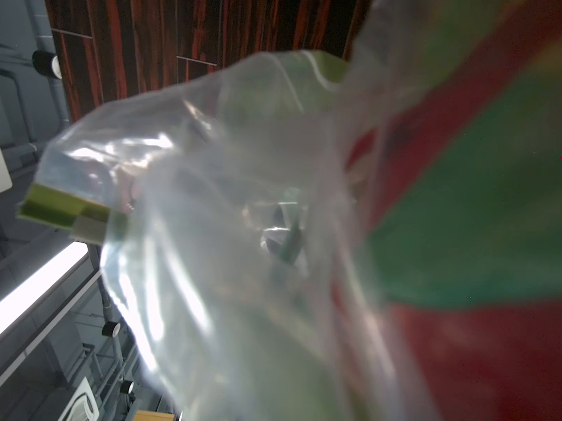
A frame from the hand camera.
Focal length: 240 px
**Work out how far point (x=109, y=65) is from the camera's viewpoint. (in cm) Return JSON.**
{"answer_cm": 65.2}

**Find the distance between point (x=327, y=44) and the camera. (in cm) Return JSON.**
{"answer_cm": 63.3}

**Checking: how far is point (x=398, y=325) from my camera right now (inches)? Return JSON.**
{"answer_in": 4.0}

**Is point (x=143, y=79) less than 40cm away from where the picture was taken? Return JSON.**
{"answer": false}

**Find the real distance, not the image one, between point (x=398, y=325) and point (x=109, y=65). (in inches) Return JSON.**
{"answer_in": 34.9}

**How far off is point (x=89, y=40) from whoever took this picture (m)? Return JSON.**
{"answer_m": 0.623}

